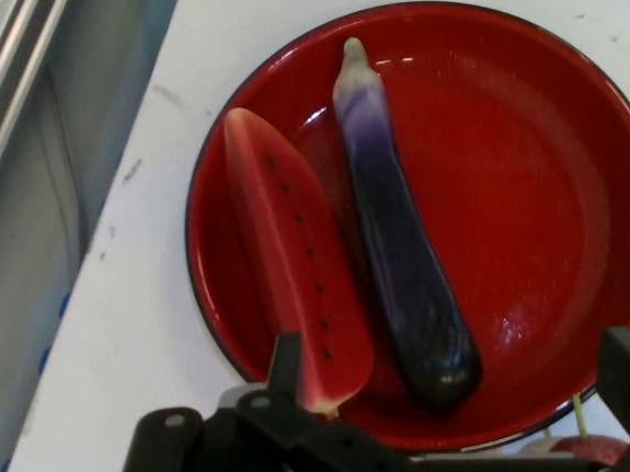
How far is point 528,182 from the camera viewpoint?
0.372 m

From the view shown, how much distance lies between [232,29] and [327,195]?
13.9cm

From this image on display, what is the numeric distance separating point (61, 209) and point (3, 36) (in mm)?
265

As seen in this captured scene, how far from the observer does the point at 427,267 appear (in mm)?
327

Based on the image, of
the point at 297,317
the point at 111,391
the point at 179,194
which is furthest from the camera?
the point at 179,194

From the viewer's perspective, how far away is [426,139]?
1.278ft

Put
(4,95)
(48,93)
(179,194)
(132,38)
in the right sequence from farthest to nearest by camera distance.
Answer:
(132,38) > (48,93) > (4,95) > (179,194)

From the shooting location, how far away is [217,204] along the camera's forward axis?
1.214 ft

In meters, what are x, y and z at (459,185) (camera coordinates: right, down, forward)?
(0.083, -0.029, 0.378)

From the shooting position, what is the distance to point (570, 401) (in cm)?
30.3

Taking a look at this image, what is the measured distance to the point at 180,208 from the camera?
1.325 ft

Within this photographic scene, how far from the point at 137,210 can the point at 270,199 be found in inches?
5.07

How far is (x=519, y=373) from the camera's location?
335 millimetres

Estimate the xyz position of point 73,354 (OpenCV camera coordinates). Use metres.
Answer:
(-0.138, 0.068, 0.384)

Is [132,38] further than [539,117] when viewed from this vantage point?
Yes

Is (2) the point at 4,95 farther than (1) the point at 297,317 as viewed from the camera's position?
Yes

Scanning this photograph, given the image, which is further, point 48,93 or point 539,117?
point 48,93

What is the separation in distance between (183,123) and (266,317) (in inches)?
6.02

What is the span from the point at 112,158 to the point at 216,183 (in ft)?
1.549

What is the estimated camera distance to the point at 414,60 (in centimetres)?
40.1

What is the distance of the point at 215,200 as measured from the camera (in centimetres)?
36.8

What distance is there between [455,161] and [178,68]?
19.0 centimetres

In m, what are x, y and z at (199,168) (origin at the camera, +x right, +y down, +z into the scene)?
(-0.063, -0.037, 0.365)
